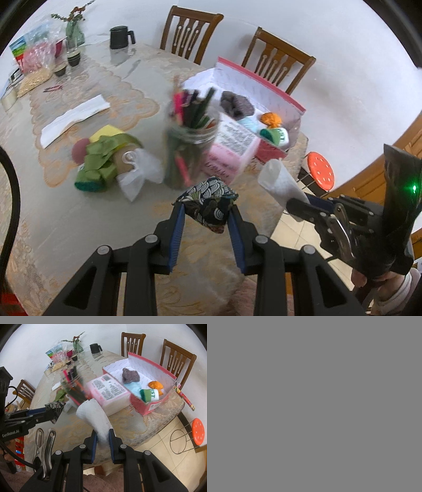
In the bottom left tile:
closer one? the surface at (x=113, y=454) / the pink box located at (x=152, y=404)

the surface at (x=113, y=454)

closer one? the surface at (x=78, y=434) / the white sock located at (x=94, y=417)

the white sock located at (x=94, y=417)

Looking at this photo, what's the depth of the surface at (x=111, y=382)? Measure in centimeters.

25 centimeters

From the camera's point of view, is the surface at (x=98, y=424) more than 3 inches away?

yes

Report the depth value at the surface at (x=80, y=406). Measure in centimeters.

12 centimeters

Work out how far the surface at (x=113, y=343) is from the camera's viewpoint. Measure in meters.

1.02 meters

